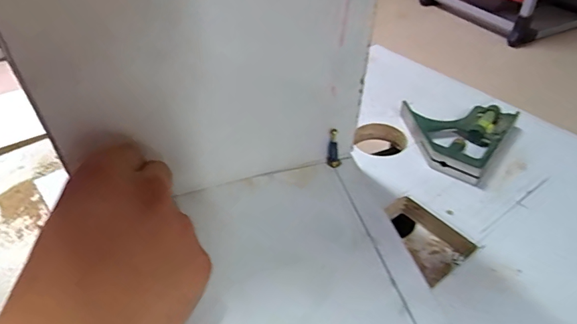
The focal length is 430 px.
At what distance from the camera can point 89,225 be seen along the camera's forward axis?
0.194m

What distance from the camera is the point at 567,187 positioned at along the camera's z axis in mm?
333

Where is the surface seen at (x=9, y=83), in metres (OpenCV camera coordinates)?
(-0.689, -0.194, 1.048)

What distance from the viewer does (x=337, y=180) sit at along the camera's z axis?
322 millimetres

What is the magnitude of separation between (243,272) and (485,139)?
0.247 meters

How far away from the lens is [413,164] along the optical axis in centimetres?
36.0

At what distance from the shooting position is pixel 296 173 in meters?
0.326

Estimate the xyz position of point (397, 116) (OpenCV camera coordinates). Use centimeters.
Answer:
(10.6, -4.5, 41.3)

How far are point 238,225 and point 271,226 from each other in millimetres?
22

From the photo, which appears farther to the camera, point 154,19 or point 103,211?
point 154,19

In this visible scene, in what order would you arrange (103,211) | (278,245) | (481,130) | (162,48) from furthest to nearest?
(481,130)
(278,245)
(162,48)
(103,211)

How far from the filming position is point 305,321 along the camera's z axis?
237 mm

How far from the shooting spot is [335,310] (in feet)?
0.792

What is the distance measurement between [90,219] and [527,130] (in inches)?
14.54

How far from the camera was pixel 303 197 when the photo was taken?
309mm

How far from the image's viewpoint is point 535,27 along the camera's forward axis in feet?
3.534

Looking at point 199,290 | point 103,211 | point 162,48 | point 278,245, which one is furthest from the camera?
point 278,245

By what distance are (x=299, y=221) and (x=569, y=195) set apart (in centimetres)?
21.3

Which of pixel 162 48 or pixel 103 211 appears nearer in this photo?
pixel 103 211

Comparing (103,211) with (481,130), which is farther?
(481,130)

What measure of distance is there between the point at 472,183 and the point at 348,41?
0.527ft

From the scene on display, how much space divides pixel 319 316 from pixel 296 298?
17mm

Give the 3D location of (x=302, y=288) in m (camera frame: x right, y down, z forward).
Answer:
(0.009, 0.075, 0.254)
